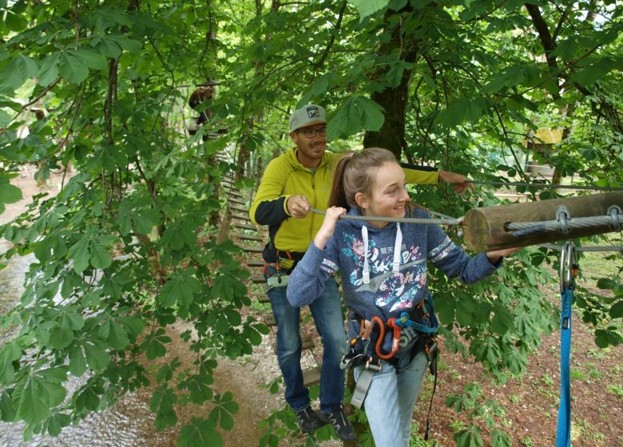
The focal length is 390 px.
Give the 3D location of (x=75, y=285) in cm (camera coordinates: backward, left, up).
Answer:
(-189, 115, -30)

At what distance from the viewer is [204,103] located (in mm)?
2918

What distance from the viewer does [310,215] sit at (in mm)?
2107

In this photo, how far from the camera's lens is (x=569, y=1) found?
2.38 m

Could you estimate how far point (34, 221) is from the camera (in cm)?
223

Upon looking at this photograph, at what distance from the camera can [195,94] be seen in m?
5.95

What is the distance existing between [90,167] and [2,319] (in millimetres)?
1005

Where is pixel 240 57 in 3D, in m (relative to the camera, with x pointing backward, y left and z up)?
(-2.77, 0.51, 1.18)

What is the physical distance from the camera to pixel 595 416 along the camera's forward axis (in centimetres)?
491

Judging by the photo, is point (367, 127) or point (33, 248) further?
point (33, 248)

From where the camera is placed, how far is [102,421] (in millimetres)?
4902

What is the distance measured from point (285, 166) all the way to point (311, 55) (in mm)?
736

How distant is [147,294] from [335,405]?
5.72 meters

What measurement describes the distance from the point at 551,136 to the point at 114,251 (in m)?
13.7

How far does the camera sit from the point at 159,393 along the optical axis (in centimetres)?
241

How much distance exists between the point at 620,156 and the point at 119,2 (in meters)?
3.25

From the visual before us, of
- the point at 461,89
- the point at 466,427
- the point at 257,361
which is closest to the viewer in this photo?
the point at 461,89

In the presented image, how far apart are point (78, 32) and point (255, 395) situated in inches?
185

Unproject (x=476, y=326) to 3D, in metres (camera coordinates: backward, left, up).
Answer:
(-2.56, -1.09, -0.68)

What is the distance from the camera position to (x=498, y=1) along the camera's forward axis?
168cm

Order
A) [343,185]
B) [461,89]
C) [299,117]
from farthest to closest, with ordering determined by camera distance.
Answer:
[461,89] → [299,117] → [343,185]

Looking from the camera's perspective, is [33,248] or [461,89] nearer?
[33,248]

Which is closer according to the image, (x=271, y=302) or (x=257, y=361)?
(x=271, y=302)
